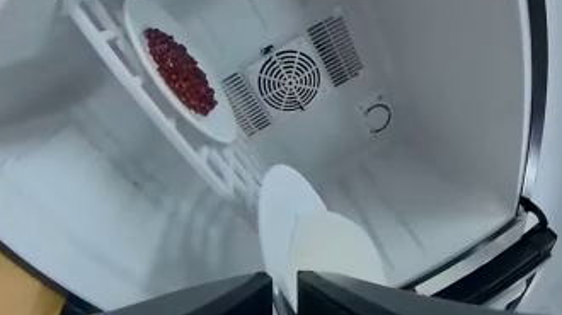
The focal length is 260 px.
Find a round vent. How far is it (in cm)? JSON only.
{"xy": [288, 80], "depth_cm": 32.0}
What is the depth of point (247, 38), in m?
0.290
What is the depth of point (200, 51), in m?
0.285
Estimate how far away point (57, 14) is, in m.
0.117
